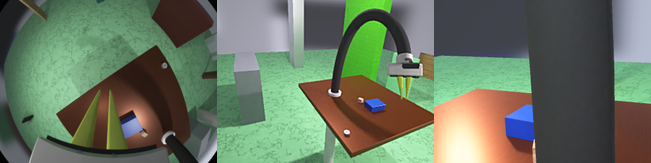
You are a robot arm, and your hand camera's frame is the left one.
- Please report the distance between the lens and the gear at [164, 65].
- Its depth is about 295 mm.
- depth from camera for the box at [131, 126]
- Roughly 282 mm from the viewpoint.
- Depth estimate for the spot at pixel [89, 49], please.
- The depth is 1040 mm.
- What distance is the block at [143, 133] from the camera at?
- The camera is 287 mm from the block at [143, 133].
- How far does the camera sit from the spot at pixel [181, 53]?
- It's about 907 mm away.
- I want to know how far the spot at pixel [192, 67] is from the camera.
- Somewhere near 874 mm.
